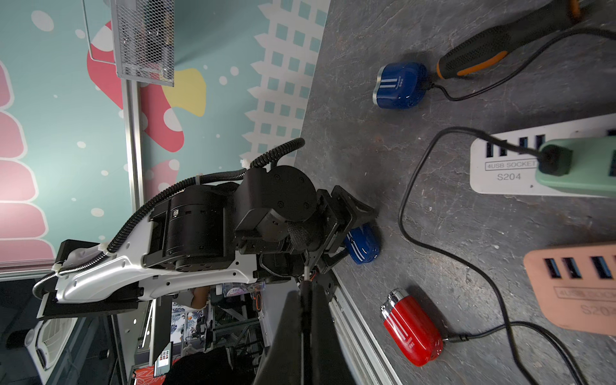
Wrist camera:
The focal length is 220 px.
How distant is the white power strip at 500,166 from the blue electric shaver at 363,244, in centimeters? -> 19.0 centimeters
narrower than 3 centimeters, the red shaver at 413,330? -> No
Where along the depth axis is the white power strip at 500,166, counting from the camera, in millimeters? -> 182 millimeters
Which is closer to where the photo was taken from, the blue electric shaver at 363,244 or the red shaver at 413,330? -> The red shaver
